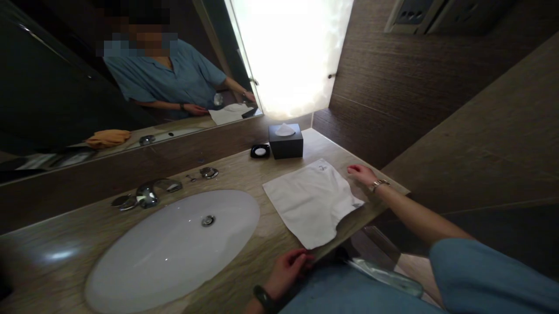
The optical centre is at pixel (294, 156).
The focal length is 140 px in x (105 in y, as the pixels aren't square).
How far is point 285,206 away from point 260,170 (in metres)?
0.22

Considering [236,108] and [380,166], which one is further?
[236,108]

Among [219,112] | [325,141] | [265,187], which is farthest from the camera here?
[219,112]

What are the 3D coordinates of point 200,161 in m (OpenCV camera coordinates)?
(-0.410, 0.026, 0.601)

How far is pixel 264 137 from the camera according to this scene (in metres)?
0.68

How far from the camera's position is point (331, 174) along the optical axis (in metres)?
0.56

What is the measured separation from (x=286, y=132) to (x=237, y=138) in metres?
0.25

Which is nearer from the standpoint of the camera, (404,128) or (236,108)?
(404,128)

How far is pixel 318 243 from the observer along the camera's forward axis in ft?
1.22

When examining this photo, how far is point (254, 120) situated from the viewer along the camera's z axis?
610mm

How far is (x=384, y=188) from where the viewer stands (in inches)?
14.35

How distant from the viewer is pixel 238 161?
2.071 ft

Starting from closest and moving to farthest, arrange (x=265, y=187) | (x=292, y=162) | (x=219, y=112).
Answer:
(x=265, y=187), (x=292, y=162), (x=219, y=112)

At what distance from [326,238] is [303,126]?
26.80 inches

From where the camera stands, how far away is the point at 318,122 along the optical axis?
2.369 ft

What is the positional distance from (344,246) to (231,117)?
4.889 feet

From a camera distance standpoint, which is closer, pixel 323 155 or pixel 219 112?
pixel 323 155

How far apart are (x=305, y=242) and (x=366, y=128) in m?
0.52

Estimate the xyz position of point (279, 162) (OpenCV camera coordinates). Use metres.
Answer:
(-0.068, 0.034, 0.623)

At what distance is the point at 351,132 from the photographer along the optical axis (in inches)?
22.65

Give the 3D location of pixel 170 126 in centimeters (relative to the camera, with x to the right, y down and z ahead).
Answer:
(-83.6, -26.5, 93.4)

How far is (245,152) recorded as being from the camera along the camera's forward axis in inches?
26.08

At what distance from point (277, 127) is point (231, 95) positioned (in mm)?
2096
